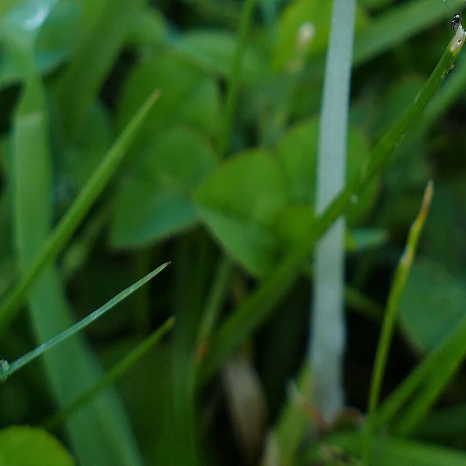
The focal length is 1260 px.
1. Which sits further from the lens, point (450, 245) or the blade of grass at (322, 223)?
point (450, 245)
2. Estimate the camera's range to point (76, 373). In inches, please. Round it. Leave out the unit.
5
3. If I'm looking through this camera, how far away is the green leaf at (244, 206) in inches? Round it. Leave out the unit.
5
4. Is the mushroom stem nearer than 3.1 in to the camera or not?
No
5. what depth is point (364, 80) at
In inches, please. Round it. Leave out the unit.
7
6. Camera distance of point (64, 105) in inches? Round it. Leave out the unit.
6
